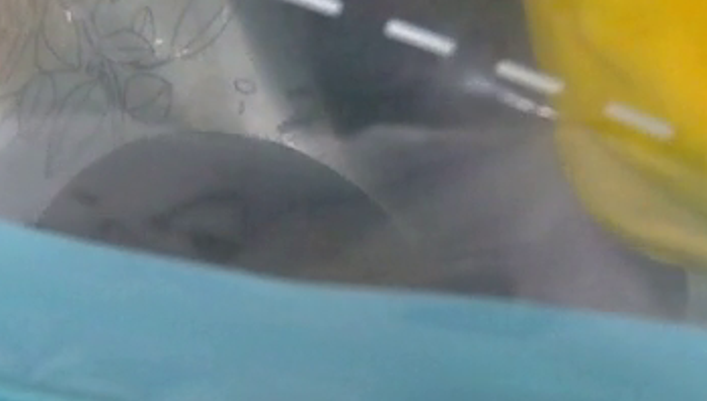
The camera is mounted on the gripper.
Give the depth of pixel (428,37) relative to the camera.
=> 16.7 cm
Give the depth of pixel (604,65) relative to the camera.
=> 17.5 cm
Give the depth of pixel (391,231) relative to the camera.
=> 17.6 cm
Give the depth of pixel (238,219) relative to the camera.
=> 16.2 cm
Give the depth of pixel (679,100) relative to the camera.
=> 17.9 cm
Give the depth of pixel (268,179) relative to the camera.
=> 16.3 cm
